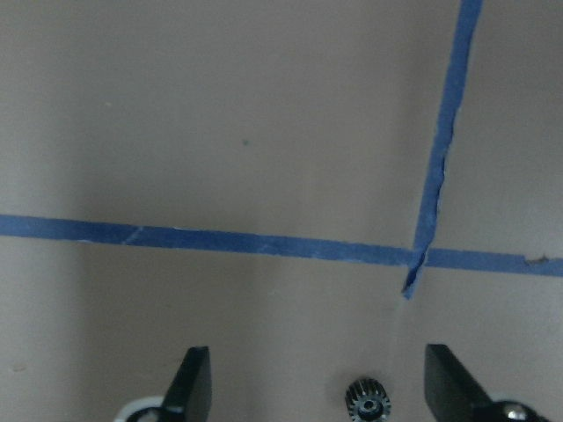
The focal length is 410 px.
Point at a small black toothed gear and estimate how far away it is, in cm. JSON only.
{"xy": [368, 403], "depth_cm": 21.2}
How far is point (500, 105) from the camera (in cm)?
19.1
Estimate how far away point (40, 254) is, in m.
0.19
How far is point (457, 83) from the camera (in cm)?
18.8
